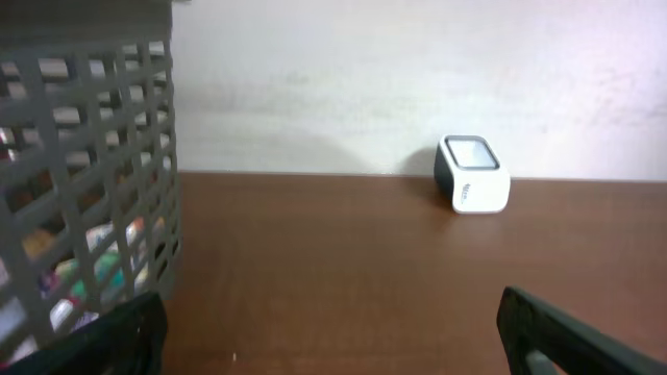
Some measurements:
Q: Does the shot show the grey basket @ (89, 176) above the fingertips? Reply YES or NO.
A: YES
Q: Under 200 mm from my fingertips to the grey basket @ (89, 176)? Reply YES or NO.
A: YES
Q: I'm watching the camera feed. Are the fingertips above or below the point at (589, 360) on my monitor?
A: above
